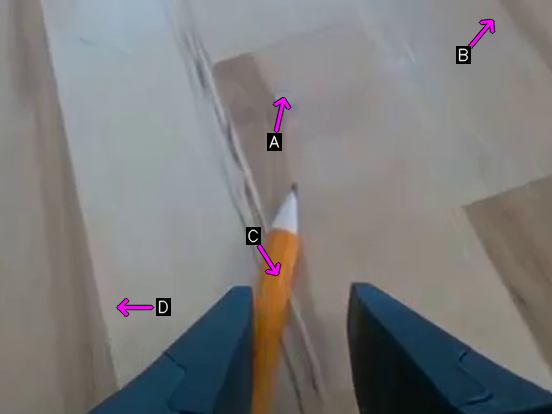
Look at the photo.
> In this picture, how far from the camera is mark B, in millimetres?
About 146 mm.
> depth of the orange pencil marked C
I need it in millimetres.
About 116 mm.
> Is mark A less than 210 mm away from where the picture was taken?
Yes.
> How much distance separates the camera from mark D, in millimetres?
About 121 mm.
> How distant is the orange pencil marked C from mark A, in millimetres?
About 50 mm.
